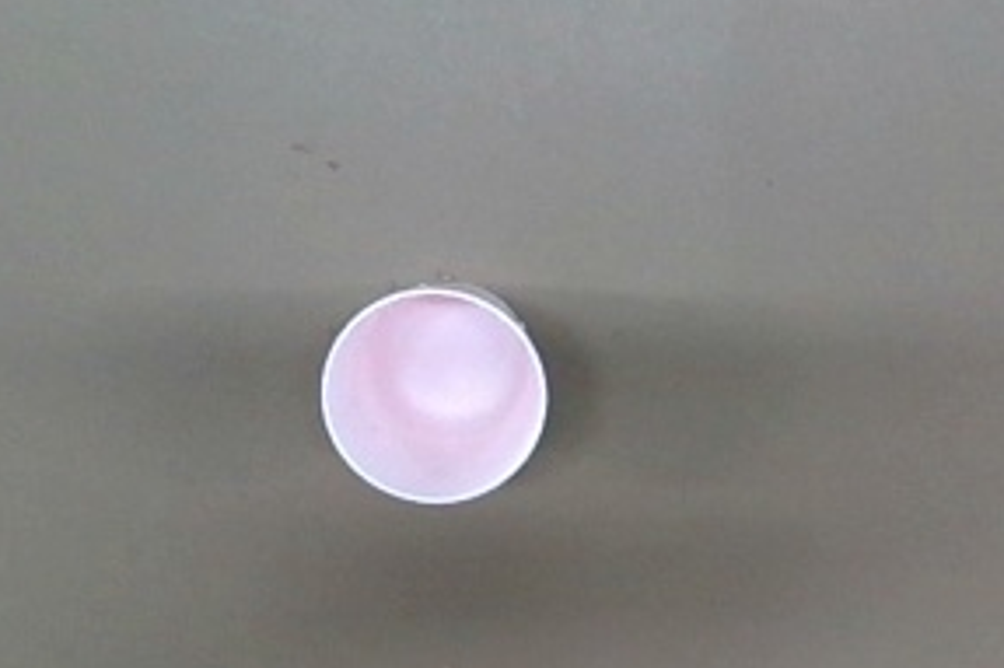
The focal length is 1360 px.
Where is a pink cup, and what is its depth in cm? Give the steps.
Pixel: (435, 379)
Edges: (323, 393), (547, 393)
Apparent size = 547 - 323 = 224 px
Physical size ~ 8.3 cm
Distance from the camera = focal length * physical size / apparent size = 1360 * 8.3 / 224 = 50.4 cm
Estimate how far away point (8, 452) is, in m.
0.55
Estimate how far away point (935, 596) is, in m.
0.58
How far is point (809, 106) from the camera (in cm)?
53.8
